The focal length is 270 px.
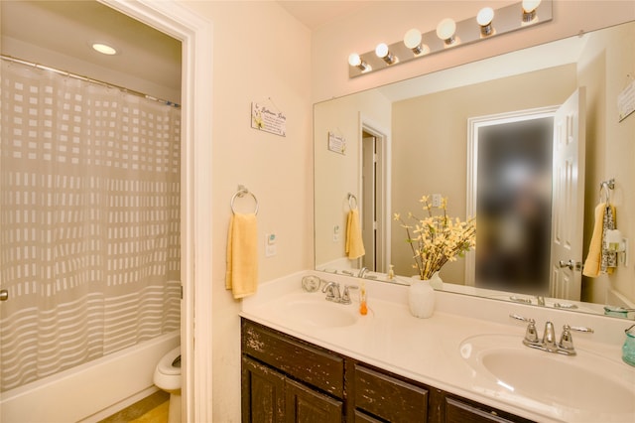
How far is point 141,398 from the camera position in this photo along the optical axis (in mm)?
1907

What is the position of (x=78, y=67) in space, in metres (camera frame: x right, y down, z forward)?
(-1.64, -0.99, 1.87)

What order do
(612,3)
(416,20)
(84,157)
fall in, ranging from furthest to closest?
(84,157) > (416,20) > (612,3)

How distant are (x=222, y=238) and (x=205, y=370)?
0.61 metres

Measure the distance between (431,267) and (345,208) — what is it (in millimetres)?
616

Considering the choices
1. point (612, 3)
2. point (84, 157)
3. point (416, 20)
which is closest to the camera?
point (612, 3)

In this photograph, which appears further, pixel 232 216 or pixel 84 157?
pixel 84 157

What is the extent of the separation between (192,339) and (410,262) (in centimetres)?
113

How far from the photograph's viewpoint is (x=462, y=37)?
4.15 ft

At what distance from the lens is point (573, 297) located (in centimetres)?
110

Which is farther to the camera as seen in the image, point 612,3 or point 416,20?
point 416,20

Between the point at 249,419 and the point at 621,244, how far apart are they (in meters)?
1.76

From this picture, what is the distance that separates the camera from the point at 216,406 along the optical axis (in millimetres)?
1301

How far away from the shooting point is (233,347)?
4.47 feet

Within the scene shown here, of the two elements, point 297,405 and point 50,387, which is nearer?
point 297,405

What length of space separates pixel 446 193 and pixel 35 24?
7.88 feet

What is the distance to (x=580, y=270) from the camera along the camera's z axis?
1089 millimetres

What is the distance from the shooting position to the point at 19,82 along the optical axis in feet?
4.68

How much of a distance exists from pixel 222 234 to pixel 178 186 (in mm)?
1028

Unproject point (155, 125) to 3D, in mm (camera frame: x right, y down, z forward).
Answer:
(-1166, -617, 1956)

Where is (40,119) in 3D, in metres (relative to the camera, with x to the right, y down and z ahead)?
(-1.53, -0.51, 1.50)

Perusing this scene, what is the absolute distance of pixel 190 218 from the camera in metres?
1.20

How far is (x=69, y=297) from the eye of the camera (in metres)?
1.62
